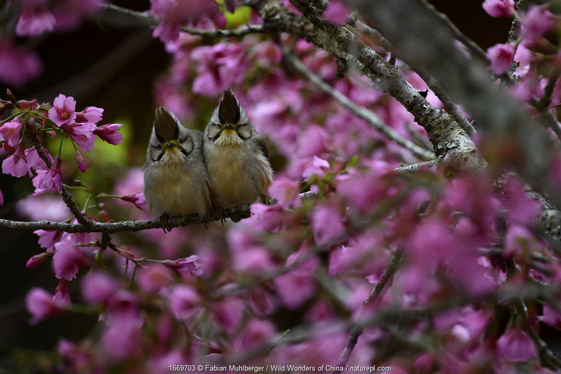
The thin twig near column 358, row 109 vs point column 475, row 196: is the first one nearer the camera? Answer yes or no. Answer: No.
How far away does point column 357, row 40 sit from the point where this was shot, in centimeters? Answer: 54 centimeters.
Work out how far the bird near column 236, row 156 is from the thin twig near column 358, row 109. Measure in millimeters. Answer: 116 millimeters.
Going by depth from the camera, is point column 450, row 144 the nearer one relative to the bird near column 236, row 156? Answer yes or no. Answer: Yes.
